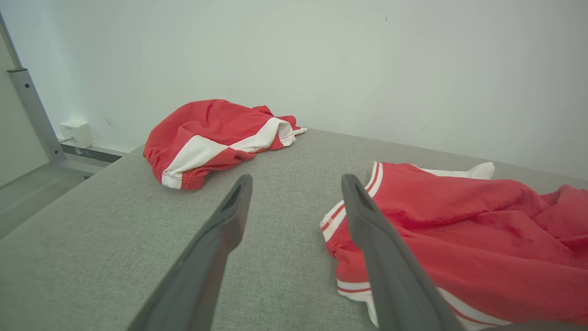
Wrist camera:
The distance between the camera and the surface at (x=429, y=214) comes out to 24cm.
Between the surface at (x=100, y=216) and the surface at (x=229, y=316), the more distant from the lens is the surface at (x=100, y=216).
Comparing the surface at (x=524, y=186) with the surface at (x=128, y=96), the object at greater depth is the surface at (x=128, y=96).
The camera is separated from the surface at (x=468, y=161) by 44cm.
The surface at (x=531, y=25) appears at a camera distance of 48cm.
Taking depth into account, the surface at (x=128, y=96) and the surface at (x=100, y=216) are 66cm apart.
